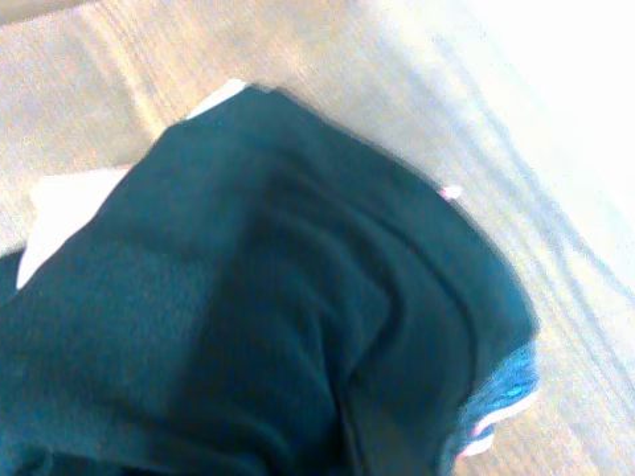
(1) How long would a straight line from the spot at (442,175) to the spot at (17,218) be, in meters? Reply in plain English.
Solution: ~0.298 m
(2) What's the depth of the spot at (622,259) in this frame, in meters? Reply in plain English.
Solution: 0.403 m.
(3) How far into the scene is the spot at (442,175), counting from the camera, in meters? Reply in plain English.
Solution: Roughly 0.353 m from the viewpoint.
